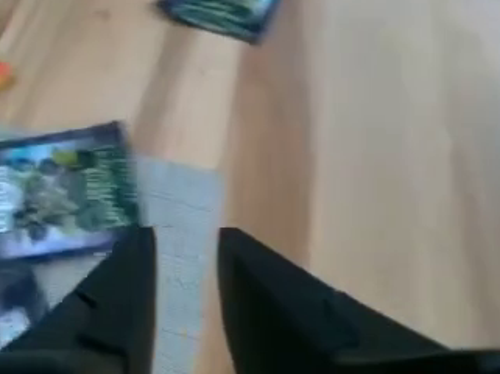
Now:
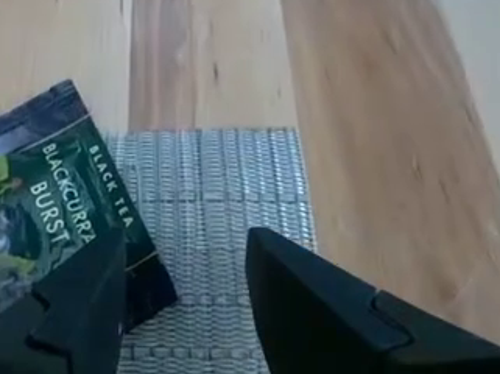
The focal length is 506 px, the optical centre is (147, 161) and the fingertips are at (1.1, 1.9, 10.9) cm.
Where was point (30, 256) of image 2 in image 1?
[77, 203]
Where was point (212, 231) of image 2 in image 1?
[168, 215]
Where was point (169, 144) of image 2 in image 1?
[157, 166]
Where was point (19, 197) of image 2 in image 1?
[78, 172]
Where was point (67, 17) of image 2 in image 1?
[110, 84]
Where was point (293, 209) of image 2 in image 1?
[208, 214]
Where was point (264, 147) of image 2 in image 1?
[202, 180]
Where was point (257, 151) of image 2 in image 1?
[199, 181]
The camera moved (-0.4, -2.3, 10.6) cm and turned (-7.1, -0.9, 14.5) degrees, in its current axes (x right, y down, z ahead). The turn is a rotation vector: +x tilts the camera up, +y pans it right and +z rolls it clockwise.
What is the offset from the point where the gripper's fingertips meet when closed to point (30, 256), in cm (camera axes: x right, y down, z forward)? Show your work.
Same point in image 1: (77, 203)
Lens distortion: small
Without the rotation = (77, 203) rotated by (7.1, 0.9, -14.5) degrees = (90, 156)
Parallax in y = 156 - 256 = -100 px
Pixels from centre = 156 - 161 = -5 px
Depth = (focal length * move down - pixels from centre * move ahead) / parallax = (506 * (-2.3) - (-5) * 10.6) / (-100) = (-1163.8 - (-53)) / (-100) = -1110.8 / (-100) = 11.1 cm
Right of the camera = (x - centre x) * depth / focal length = (30 - 147) * 11.1 / 506 = -2.6 cm
Down from the camera = (y - centre y) * depth / focal length = (256 - 161) * 11.1 / 506 = 2.1 cm
Offset = (right, down, depth) - fingertips = (-2.6, 2.1, 11.1) - (1.1, 1.9, 10.9) = (-3.7, 0.2, 0.2) cm
Would the fingertips close on that exact spot? maybe
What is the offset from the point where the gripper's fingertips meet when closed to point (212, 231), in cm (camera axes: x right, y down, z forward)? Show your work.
Same point in image 1: (168, 215)
Lens distortion: small
Without the rotation = (168, 215) rotated by (7.1, 0.9, -14.5) degrees = (181, 145)
Parallax in y = 145 - 231 = -86 px
Pixels from centre = 145 - 161 = -16 px
Depth = (focal length * move down - pixels from centre * move ahead) / parallax = (506 * (-2.3) - (-16) * 10.6) / (-86) = (-1163.8 - (-169.6)) / (-86) = -994.2 / (-86) = 11.6 cm
Right of the camera = (x - centre x) * depth / focal length = (212 - 147) * 11.6 / 506 = 1.5 cm
Down from the camera = (y - centre y) * depth / focal length = (231 - 161) * 11.6 / 506 = 1.6 cm
Offset = (right, down, depth) - fingertips = (1.5, 1.6, 11.6) - (1.1, 1.9, 10.9) = (0.4, -0.3, 0.7) cm
Would the fingertips close on that exact spot? maybe
